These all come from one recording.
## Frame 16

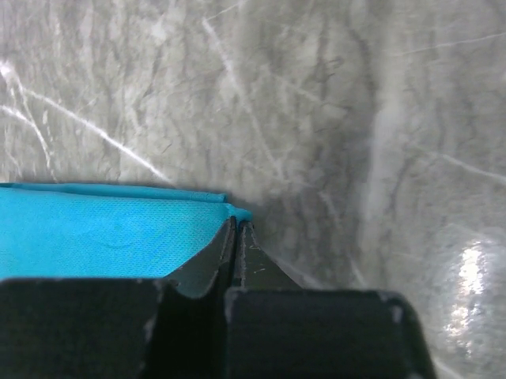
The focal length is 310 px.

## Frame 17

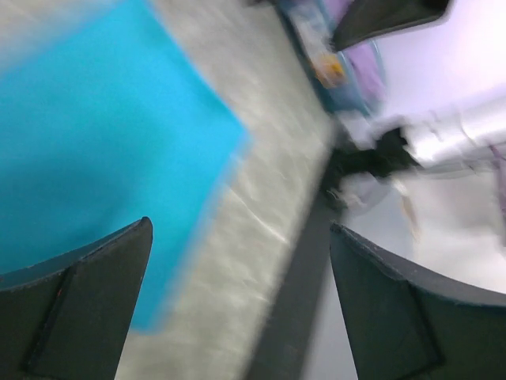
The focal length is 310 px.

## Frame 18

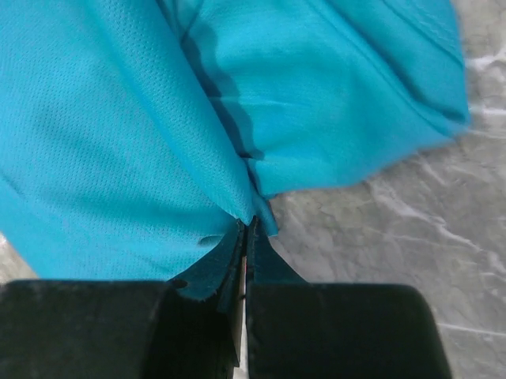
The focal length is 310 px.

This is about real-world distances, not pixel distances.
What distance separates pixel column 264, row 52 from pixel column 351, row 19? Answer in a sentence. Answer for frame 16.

The segment joining pixel column 264, row 52 and pixel column 351, row 19 has a length of 1.6 inches.

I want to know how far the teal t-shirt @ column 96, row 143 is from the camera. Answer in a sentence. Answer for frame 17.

Looking through the camera, the teal t-shirt @ column 96, row 143 is about 9.6 inches away.

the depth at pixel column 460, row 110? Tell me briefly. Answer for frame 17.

The depth at pixel column 460, row 110 is 17.8 inches.

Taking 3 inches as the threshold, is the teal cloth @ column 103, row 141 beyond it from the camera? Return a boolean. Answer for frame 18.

True

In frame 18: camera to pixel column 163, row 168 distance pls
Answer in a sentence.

Pixel column 163, row 168 appears at a camera distance of 5.4 inches.

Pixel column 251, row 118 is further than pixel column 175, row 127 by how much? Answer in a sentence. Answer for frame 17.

The difference in camera distance, pixel column 251, row 118 minus pixel column 175, row 127, is 4.8 inches.

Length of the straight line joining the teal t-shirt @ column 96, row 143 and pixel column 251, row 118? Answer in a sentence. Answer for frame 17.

Taking depth into account, the teal t-shirt @ column 96, row 143 and pixel column 251, row 118 are 9.3 inches apart.

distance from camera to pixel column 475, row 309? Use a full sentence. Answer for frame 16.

The distance from the camera to pixel column 475, row 309 comes out to 4.7 inches.

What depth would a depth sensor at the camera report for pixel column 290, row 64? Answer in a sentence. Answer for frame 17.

As far as I can tell, pixel column 290, row 64 is 21.7 inches from the camera.

